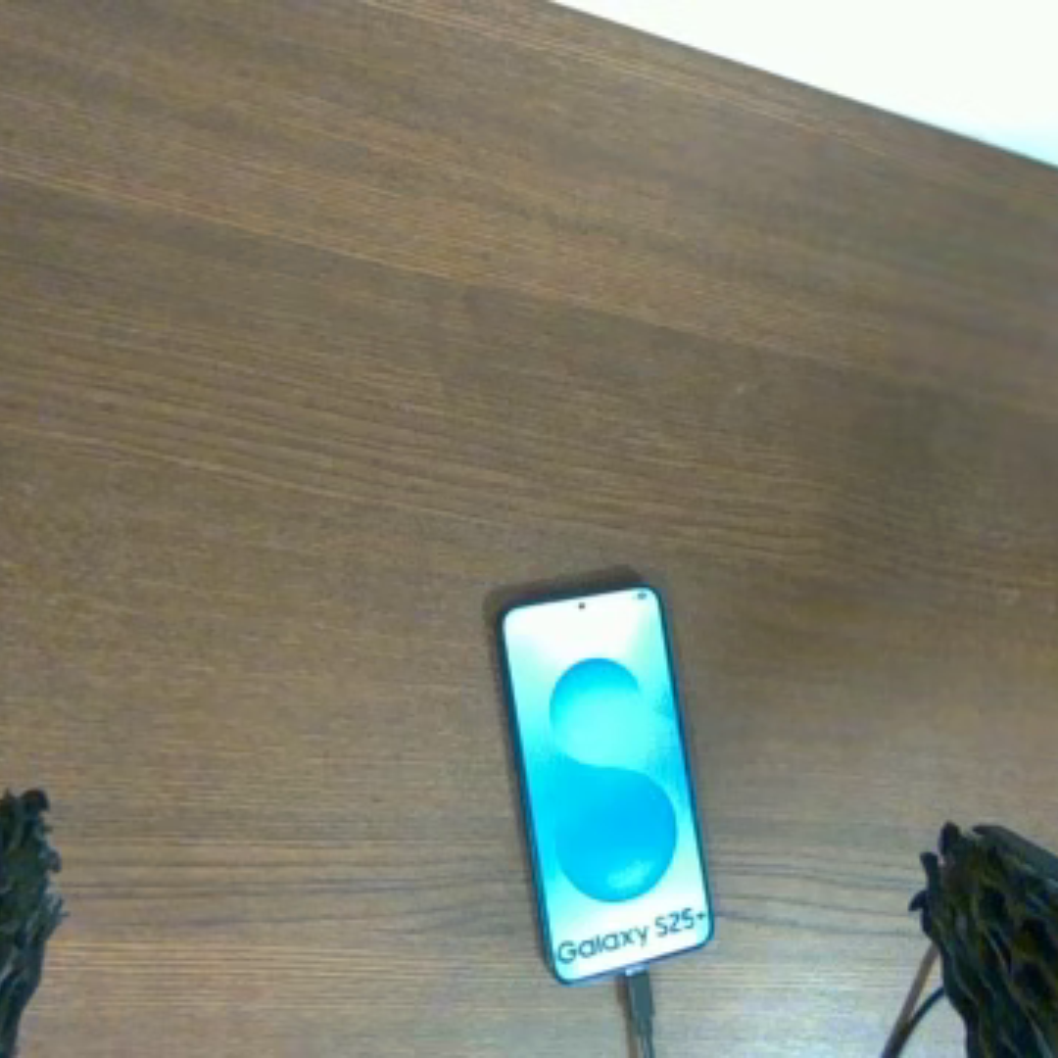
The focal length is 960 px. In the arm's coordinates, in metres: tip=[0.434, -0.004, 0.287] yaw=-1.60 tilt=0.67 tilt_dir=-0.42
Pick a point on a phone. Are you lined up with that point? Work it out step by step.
Phone: at (609, 803)
Where the gripper would land if lowered straight down: (285, 728)
Error right in the picture ≈ 0.135 m
Error up in the picture ≈ -0.031 m
Picture right, in the arm's axes = (cos(yaw), sin(yaw)) = (cos(-1.60), sin(-1.60)) = (-0.029, -1.000)
Picture up, in the arm's axes = (-sin(yaw), cos(yaw)) = (1.000, -0.029)
Move = error right · picture right + error up · picture up = 0.135 · (-0.029, -1.000) + (-0.031) · (1.000, -0.029) = (-0.035, -0.134) m
New position = tip + move = (0.434, -0.004) + (-0.035, -0.134) = (0.399, -0.138) m
Length of the move = √((-0.035)² + (-0.134)²) = 0.138 m
Lined up (within 0.02 m)? 0.138 ≥ 0.02, so no
